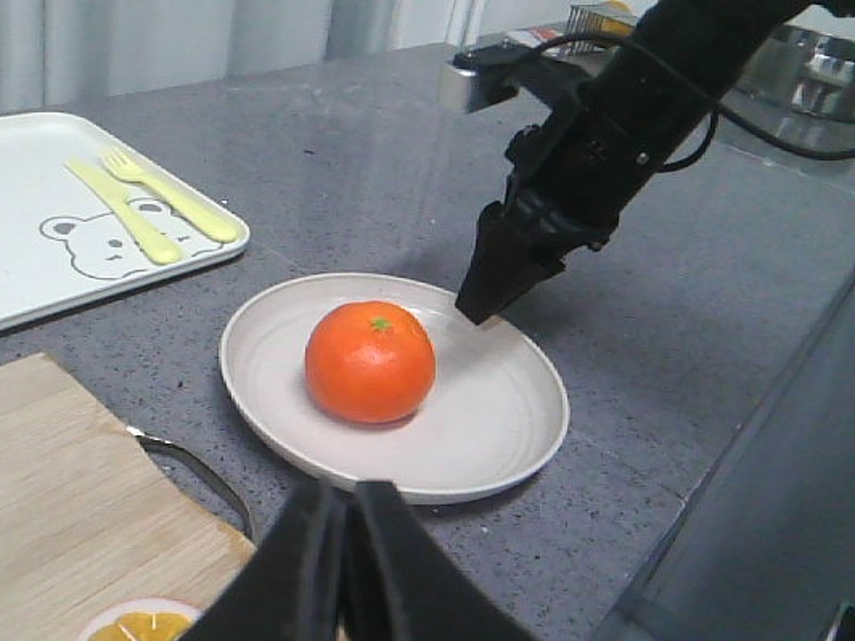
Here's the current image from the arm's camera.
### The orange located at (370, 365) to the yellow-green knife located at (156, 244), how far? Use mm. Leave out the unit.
215

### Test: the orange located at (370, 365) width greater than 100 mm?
no

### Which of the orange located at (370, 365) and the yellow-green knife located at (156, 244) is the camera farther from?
yellow-green knife

